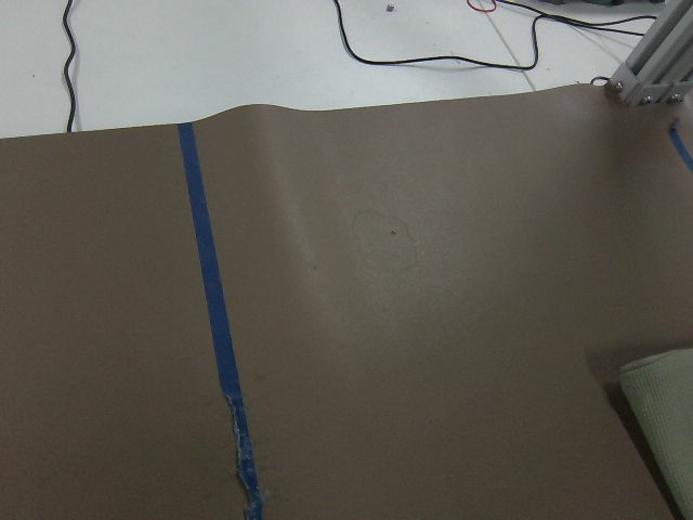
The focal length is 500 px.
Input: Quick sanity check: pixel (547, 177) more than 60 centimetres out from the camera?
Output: nope
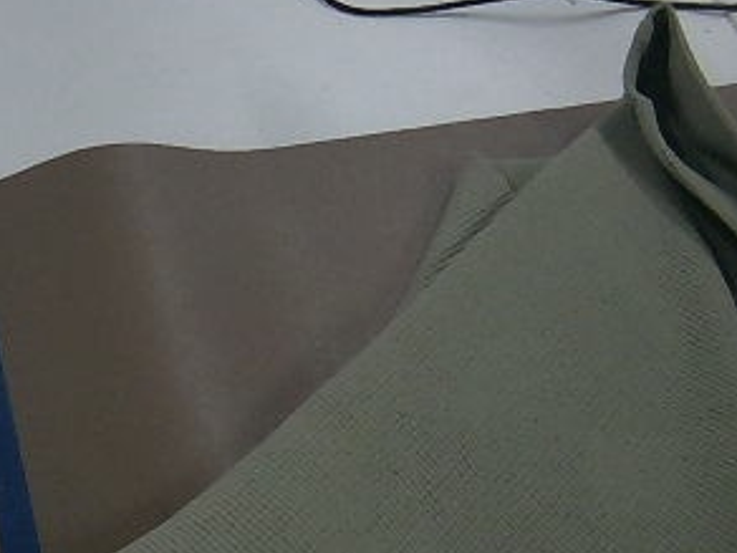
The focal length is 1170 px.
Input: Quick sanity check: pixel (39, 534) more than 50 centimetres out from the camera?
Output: nope
